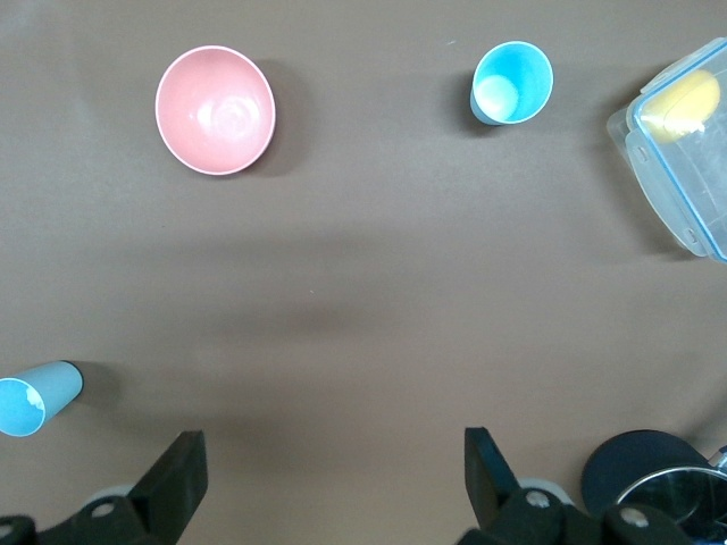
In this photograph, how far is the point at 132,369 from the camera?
0.601 metres

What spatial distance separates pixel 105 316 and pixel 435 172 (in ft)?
1.556

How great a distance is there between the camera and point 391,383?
578mm

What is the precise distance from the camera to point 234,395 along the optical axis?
59.8 centimetres

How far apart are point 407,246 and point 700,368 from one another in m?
0.398

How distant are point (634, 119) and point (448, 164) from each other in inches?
7.54

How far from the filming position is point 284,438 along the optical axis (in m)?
0.605

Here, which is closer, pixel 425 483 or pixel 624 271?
pixel 624 271

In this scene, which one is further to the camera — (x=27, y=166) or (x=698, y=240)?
(x=27, y=166)

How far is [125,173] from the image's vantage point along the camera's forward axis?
0.548 m

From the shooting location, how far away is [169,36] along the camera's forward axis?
51.4 centimetres

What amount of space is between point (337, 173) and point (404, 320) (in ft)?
0.661

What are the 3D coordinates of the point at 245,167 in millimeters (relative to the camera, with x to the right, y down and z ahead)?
(-134, -119, 491)

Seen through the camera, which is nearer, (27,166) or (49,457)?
(27,166)

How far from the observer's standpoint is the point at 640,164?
0.450 m

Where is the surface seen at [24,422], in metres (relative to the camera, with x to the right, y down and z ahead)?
(-0.427, 0.186, 0.545)

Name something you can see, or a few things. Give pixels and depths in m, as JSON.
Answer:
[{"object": "paler grey-blue cup", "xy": [28, 400], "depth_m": 0.563}]

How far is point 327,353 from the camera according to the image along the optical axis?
57.6cm
